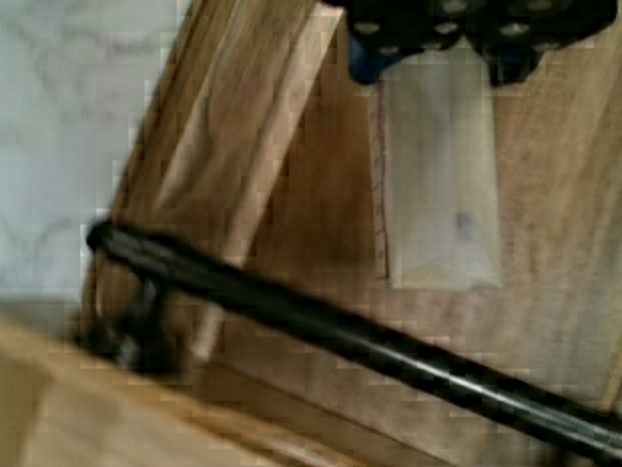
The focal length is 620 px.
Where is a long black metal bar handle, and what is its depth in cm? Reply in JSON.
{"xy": [602, 435], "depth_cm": 26.9}
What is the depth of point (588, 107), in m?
0.348
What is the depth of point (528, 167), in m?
0.349
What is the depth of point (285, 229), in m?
0.367
